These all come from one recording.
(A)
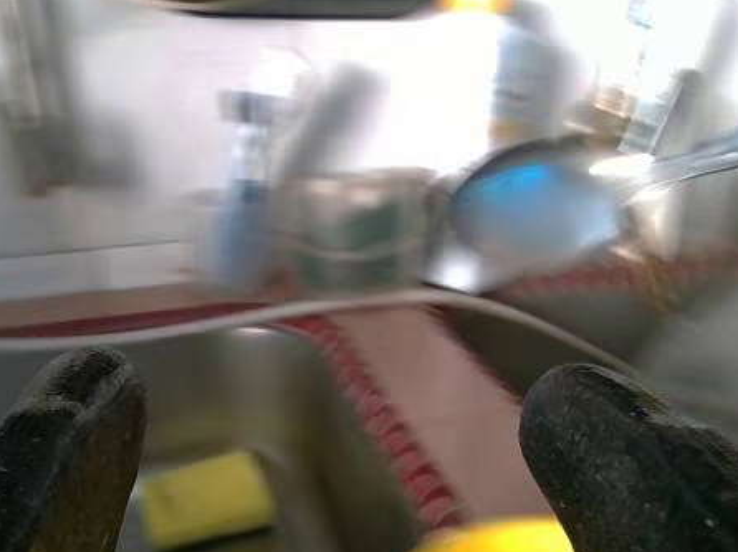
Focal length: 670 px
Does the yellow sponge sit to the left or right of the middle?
left
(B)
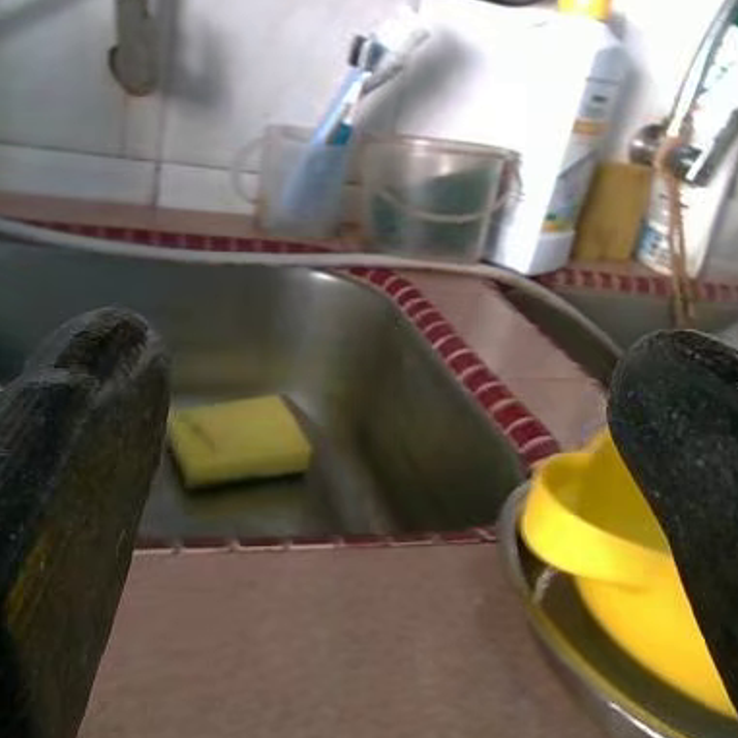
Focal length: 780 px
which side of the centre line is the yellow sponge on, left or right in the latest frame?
left
